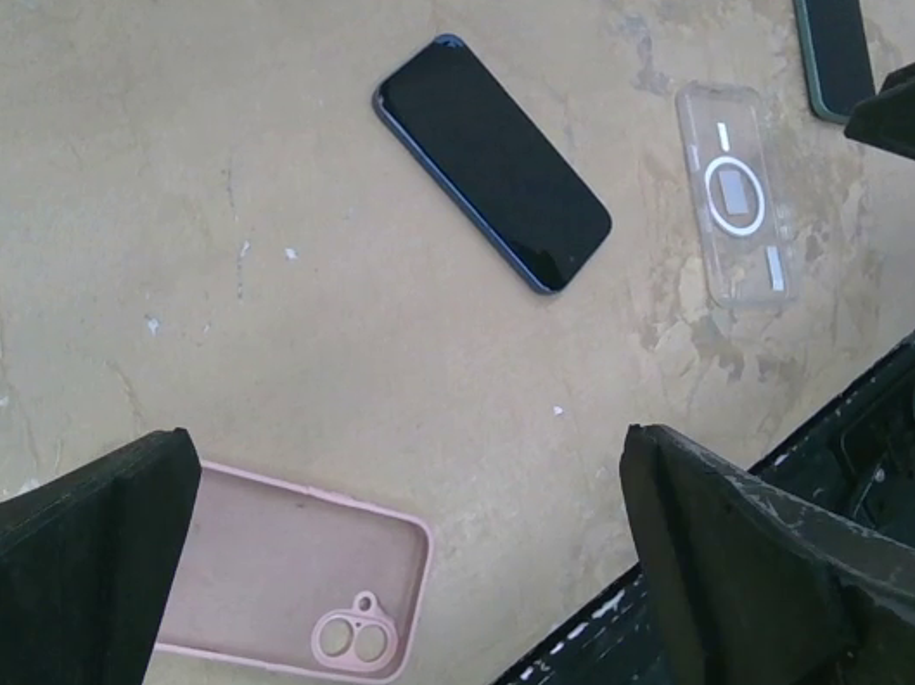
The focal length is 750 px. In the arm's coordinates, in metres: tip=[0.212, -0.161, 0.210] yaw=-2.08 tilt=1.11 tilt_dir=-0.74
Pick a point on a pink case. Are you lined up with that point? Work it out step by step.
Pink case: at (303, 561)
Where the gripper would land if lowered straight down: (236, 466)
Gap right in the image: about 0.032 m
Gap up in the image: about -0.042 m
Image right, in the arm's axes = (cos(yaw), sin(yaw)) = (cos(-2.08), sin(-2.08)) = (-0.487, -0.873)
Image up, in the arm's axes = (-sin(yaw), cos(yaw)) = (0.873, -0.487)
Move = gap right * image right + gap up * image up = 0.032 * (-0.487, -0.873) + (-0.042) * (0.873, -0.487) = (-0.052, -0.007) m
Target = tip + move = (0.212, -0.161) + (-0.052, -0.007) = (0.160, -0.168) m
Distance to move = sqrt((-0.052)^2 + (-0.007)^2) = 0.052 m
Lined up (within 0.02 m)? 0.052 >= 0.02, so no
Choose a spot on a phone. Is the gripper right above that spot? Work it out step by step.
Phone: at (447, 109)
Where the gripper would land if lowered straight down: (236, 466)
Gap right in the image: about 0.095 m
Gap up in the image: about 0.189 m
Image right, in the arm's axes = (cos(yaw), sin(yaw)) = (cos(-2.08), sin(-2.08)) = (-0.487, -0.873)
Image up, in the arm's axes = (-sin(yaw), cos(yaw)) = (0.873, -0.487)
Move = gap right * image right + gap up * image up = 0.095 * (-0.487, -0.873) + 0.189 * (0.873, -0.487) = (0.119, -0.175) m
Target = tip + move = (0.212, -0.161) + (0.119, -0.175) = (0.331, -0.336) m
Distance to move = sqrt(0.119^2 + (-0.175)^2) = 0.212 m
Lined up (within 0.02 m)? 0.212 >= 0.02, so no
